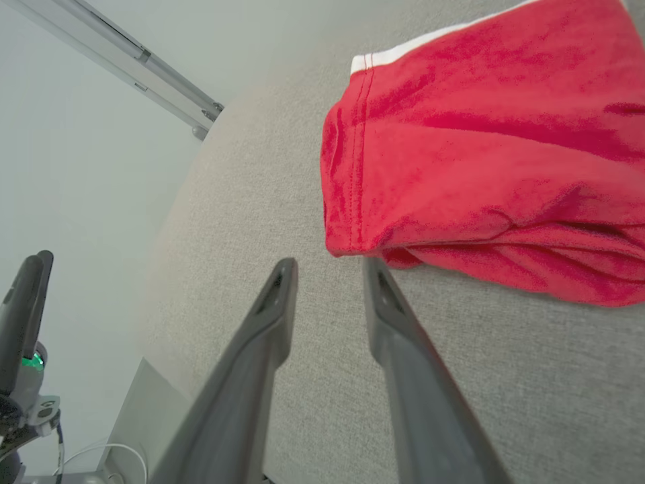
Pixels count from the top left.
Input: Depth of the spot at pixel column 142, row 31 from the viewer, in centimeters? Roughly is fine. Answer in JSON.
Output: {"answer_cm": 99}
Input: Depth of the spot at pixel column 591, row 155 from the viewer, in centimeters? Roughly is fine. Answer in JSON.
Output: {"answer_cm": 13}
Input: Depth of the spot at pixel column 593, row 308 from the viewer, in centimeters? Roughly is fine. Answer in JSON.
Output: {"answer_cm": 14}
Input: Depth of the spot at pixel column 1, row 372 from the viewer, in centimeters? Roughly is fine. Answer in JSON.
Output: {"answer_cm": 19}
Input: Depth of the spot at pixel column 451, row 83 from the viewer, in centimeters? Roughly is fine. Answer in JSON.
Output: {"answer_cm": 19}
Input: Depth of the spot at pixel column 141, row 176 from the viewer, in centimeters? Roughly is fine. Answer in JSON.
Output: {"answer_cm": 111}
